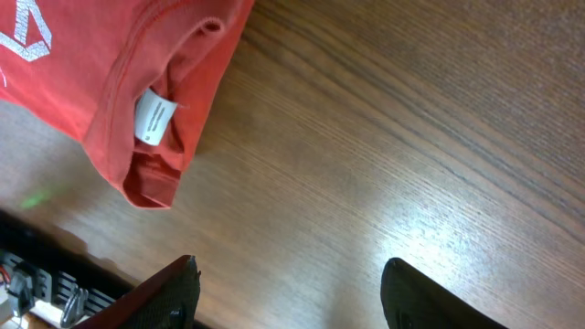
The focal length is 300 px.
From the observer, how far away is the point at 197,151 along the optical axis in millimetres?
242

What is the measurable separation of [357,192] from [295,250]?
8.3cm

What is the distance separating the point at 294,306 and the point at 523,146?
0.239 meters

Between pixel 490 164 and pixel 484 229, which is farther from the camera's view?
pixel 484 229

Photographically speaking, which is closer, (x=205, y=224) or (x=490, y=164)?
(x=490, y=164)

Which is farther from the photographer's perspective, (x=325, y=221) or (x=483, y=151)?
(x=325, y=221)

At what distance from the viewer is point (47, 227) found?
1.127 feet

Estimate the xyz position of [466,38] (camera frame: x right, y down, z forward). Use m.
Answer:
(0.098, -0.069, 0.163)

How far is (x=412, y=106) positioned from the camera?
186mm

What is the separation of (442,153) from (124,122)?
20.1 cm

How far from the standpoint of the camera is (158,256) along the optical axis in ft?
1.035

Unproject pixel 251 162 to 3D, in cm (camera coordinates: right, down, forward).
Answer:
(-3.0, -0.1, 23.4)

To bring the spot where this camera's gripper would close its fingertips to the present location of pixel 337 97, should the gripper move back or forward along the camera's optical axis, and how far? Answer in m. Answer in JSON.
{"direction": "forward", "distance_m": 0.100}

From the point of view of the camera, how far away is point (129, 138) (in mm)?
185

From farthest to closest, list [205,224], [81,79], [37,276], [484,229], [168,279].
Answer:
[37,276] → [205,224] → [484,229] → [81,79] → [168,279]

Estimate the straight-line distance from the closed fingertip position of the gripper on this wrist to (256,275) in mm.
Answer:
213

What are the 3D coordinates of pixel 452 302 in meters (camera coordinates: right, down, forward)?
(0.035, 0.030, 0.064)

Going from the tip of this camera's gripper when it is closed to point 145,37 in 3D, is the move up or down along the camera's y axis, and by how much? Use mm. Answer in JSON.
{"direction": "up", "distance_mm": 99}

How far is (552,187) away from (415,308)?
0.586ft

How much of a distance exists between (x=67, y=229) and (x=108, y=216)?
75 millimetres

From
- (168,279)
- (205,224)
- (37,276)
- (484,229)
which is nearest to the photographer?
(168,279)

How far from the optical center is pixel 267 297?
302mm

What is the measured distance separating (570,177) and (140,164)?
0.285 m

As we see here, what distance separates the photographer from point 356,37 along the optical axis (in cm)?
17.7

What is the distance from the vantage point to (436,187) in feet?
0.675

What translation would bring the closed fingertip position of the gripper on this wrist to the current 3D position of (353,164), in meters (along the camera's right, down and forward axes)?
(0.046, -0.035, 0.119)

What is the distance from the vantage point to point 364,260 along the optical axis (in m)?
0.250
